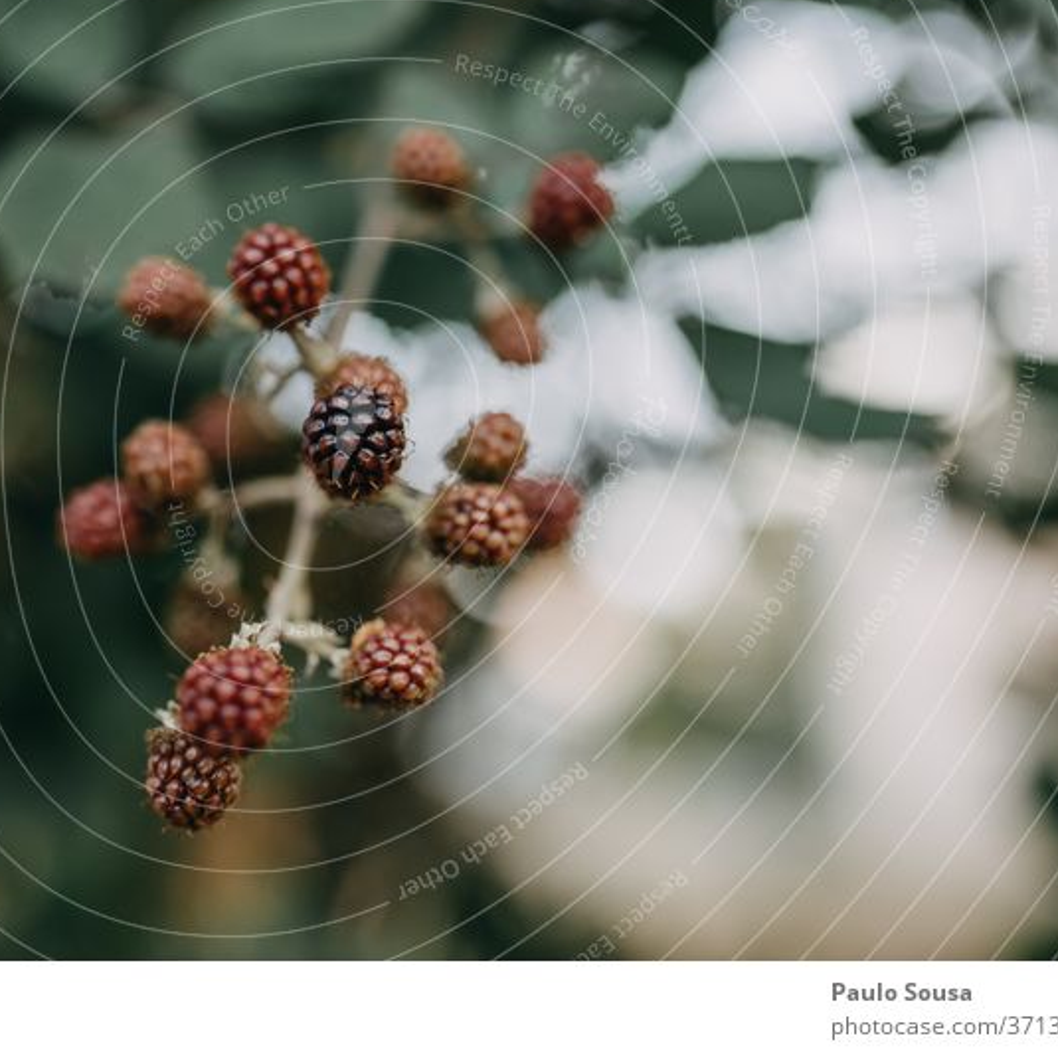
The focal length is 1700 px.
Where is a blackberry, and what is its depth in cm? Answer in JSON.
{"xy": [354, 441], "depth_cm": 24.4}
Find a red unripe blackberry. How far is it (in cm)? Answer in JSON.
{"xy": [234, 697], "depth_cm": 24.1}
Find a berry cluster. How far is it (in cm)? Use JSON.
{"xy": [327, 477], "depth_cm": 24.8}
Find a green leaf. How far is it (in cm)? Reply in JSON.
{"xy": [295, 32], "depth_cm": 28.8}
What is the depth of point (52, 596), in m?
0.310
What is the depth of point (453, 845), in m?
0.341
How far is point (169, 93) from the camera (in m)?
0.293
